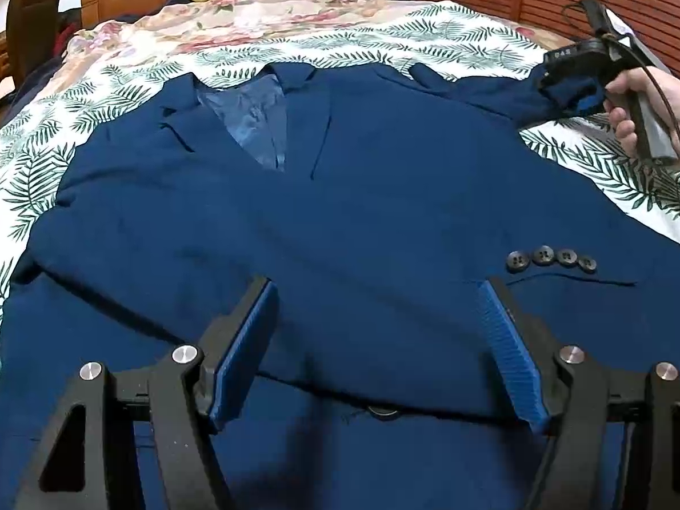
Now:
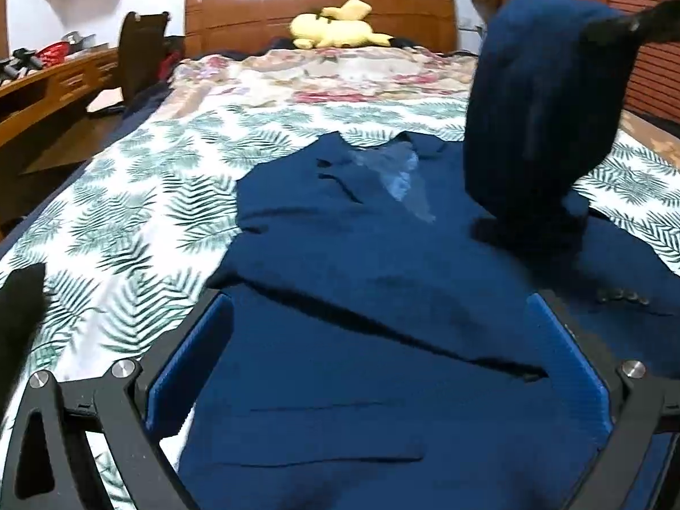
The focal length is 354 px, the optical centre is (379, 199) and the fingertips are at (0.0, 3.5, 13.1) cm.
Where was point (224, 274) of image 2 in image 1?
[27, 263]
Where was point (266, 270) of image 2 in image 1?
[58, 253]
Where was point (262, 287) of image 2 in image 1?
[56, 275]
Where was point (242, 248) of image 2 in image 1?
[43, 228]
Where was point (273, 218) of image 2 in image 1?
[86, 184]
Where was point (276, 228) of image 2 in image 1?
[84, 197]
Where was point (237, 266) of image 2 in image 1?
[36, 252]
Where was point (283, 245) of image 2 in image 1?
[86, 218]
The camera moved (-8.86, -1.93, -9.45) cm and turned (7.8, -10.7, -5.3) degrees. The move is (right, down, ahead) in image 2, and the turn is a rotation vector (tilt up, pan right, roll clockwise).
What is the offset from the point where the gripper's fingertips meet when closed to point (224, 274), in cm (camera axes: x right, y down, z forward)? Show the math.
In image 1: (27, 263)
Lens distortion: too large to triangulate
Depth by eye ≈ 28.8 cm
Right of the camera ≈ -13.7 cm
Down from the camera ≈ 6.6 cm
Offset = (right, down, depth) − fingertips = (-13.7, 6.6, 28.8) − (0.0, 3.5, 13.1) = (-13.7, 3.1, 15.7) cm
Is that point where the fingertips would close? no
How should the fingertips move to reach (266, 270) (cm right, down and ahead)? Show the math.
In image 1: (58, 253)
Lens distortion: too large to triangulate
Depth by eye ≈ 28.7 cm
Right of the camera ≈ -9.7 cm
Down from the camera ≈ 6.0 cm
Offset = (right, down, depth) − fingertips = (-9.7, 6.0, 28.7) − (0.0, 3.5, 13.1) = (-9.7, 2.5, 15.6) cm
Is that point where the fingertips would close? no
